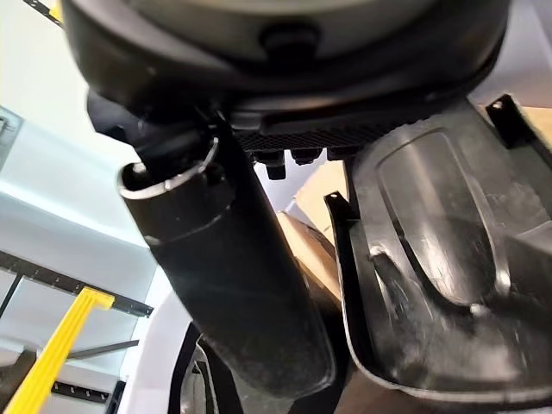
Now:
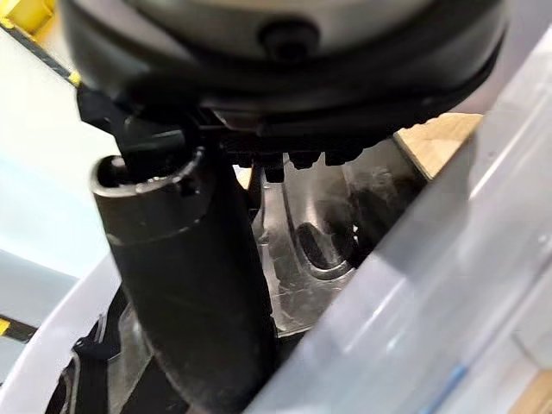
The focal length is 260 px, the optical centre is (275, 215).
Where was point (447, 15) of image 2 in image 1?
on the gripper
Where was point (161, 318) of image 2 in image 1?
on the gripper
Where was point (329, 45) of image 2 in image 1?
on the gripper
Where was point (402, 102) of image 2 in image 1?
on the gripper
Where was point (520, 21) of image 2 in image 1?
out of view
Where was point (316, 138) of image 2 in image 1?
on the gripper
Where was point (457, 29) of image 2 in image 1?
on the gripper
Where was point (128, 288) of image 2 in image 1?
on the gripper
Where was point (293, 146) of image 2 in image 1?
on the gripper
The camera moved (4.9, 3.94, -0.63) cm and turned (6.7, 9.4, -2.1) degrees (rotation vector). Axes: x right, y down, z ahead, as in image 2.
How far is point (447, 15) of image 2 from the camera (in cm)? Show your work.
In image 1: it moves with the camera, so can't triangulate
Depth ≈ 4.8 cm
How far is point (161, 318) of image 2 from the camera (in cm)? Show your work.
In image 1: it moves with the camera, so can't triangulate
Depth ≈ 6.9 cm
